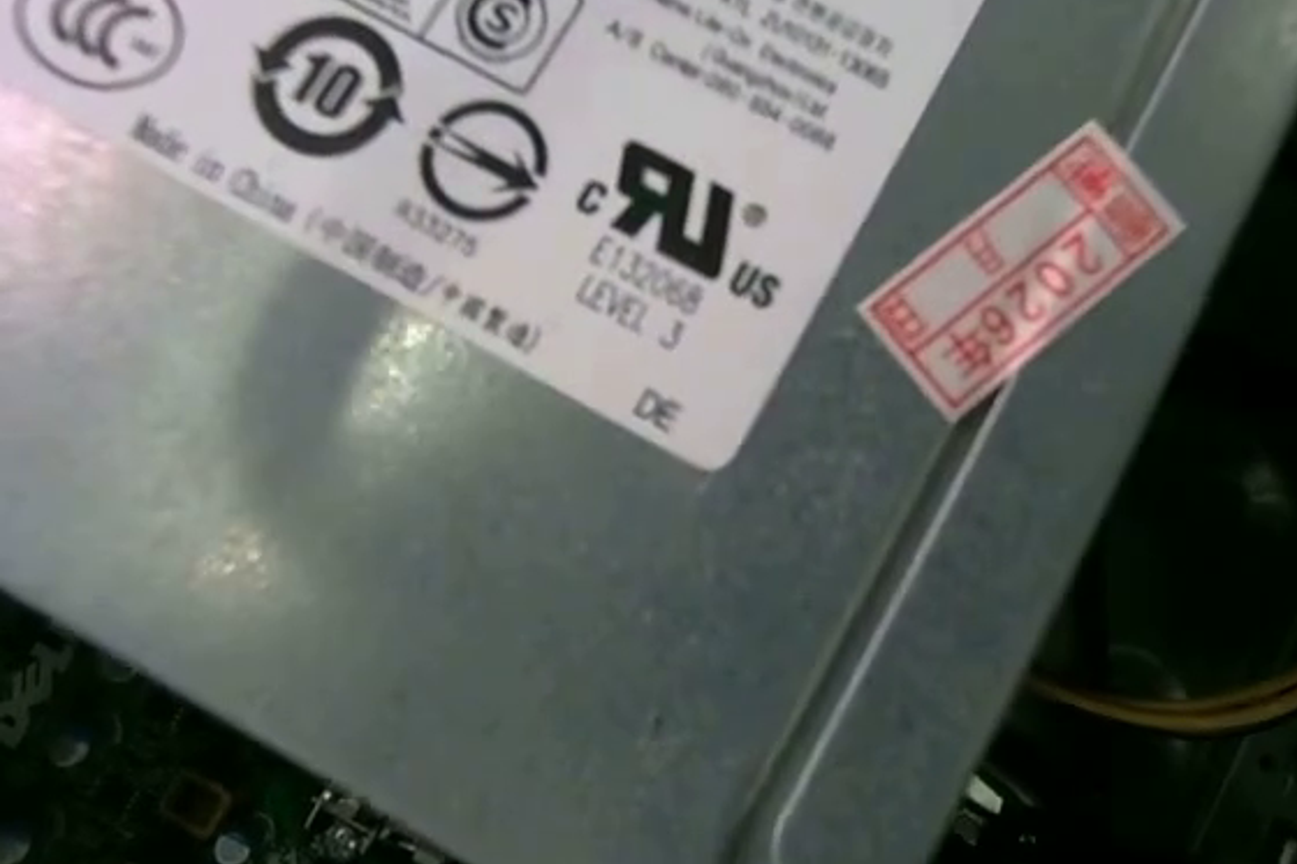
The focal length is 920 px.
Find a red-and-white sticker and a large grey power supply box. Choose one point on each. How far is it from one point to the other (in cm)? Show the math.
Red-and-white sticker: pixel (990, 295), depth ≈ 4.3 cm
Large grey power supply box: pixel (466, 167), depth ≈ 4.3 cm
Difference across the image ≈ 2.5 cm
Depth difference = 4.3 - 4.3 = 0.0 cm
Total distance = √(difference across the image² + depth difference²) = √(2.5² + 0.0²) = 2.5 cm
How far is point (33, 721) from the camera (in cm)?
17.2
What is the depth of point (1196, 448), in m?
0.20
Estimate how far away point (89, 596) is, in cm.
4.0
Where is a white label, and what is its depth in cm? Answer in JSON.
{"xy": [580, 79], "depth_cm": 4.4}
